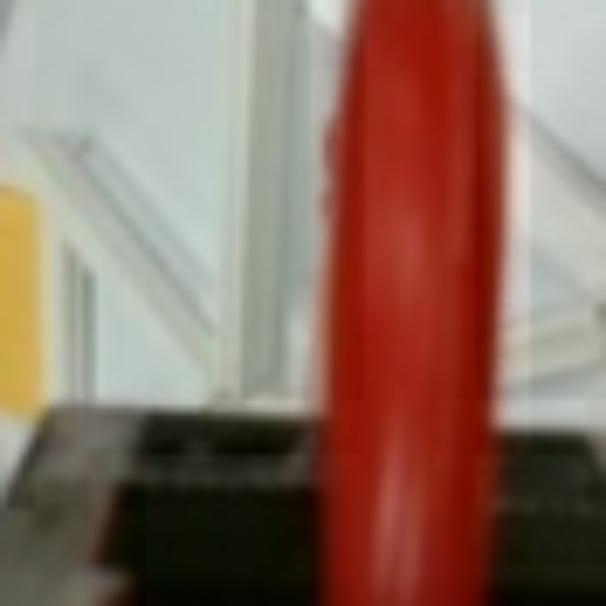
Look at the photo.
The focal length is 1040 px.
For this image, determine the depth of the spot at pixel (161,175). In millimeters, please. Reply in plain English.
The camera is separated from the spot at pixel (161,175) by 232 millimeters.
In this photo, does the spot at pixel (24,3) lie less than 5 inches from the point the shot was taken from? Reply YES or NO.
NO.
